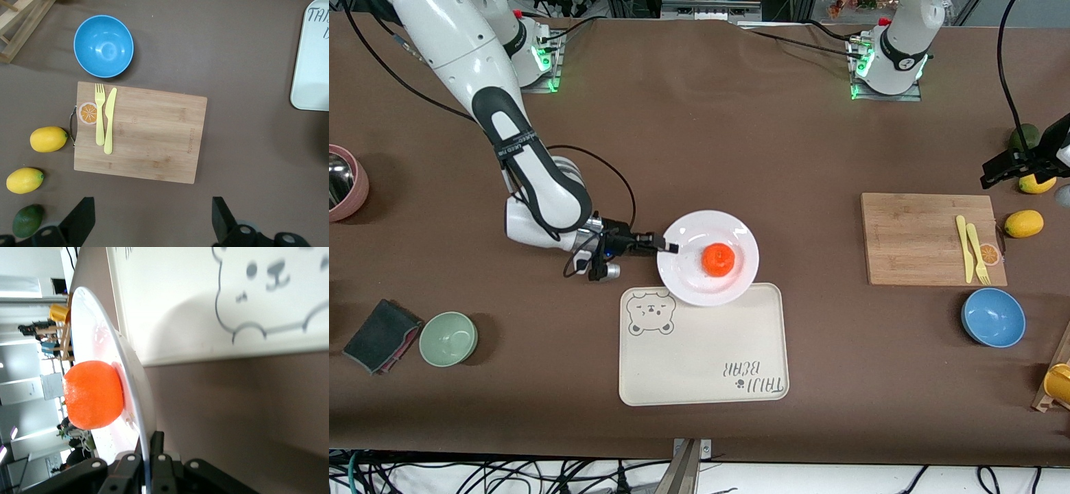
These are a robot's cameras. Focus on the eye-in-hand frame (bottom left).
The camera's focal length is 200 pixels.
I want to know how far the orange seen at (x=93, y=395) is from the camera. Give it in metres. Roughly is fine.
0.18 metres.

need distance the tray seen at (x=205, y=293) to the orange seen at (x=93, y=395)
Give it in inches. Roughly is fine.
5 inches.

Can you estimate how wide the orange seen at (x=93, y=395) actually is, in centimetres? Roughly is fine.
5 centimetres.

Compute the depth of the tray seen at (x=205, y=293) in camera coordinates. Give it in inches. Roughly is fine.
7 inches.

